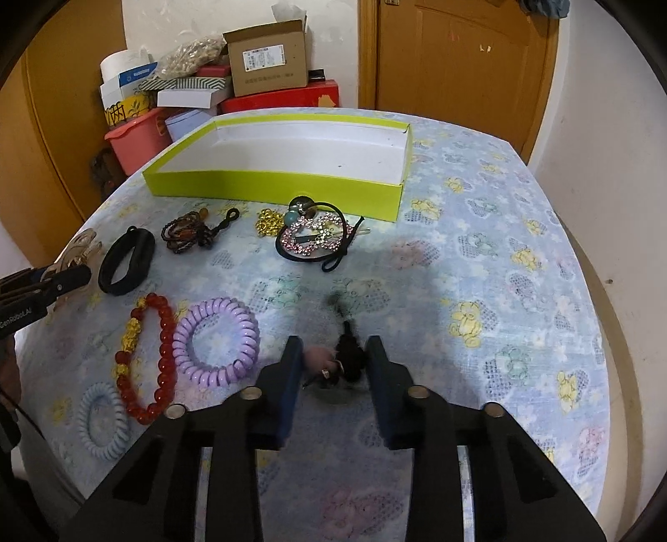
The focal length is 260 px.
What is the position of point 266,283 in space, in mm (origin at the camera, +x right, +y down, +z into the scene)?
(-40, 3, 155)

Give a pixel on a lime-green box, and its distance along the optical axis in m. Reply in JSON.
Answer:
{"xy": [267, 184], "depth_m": 0.188}

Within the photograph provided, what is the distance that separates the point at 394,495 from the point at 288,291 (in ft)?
0.408

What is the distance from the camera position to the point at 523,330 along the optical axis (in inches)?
4.96

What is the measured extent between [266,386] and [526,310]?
16.2 centimetres

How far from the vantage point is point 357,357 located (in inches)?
4.42

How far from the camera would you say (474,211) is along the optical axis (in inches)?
7.69

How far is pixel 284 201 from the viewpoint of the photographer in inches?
7.82

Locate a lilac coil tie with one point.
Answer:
(217, 340)

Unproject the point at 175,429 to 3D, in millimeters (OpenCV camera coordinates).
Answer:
(-46, 44, 55)

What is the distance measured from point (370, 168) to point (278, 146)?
0.124m

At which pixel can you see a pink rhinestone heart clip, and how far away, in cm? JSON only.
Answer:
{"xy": [315, 238], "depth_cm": 17.5}

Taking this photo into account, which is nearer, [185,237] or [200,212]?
[185,237]

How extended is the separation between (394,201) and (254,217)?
0.108 metres

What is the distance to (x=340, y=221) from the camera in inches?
7.32

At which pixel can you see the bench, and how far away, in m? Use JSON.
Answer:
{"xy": [480, 259], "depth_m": 0.162}

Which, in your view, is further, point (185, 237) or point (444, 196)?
point (444, 196)

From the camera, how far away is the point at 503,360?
0.116 metres

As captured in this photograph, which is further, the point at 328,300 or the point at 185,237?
the point at 185,237

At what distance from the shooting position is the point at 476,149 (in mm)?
282

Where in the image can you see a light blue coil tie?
[102,421]

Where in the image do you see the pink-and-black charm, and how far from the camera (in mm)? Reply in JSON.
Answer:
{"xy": [338, 363], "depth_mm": 115}

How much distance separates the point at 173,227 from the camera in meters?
0.190
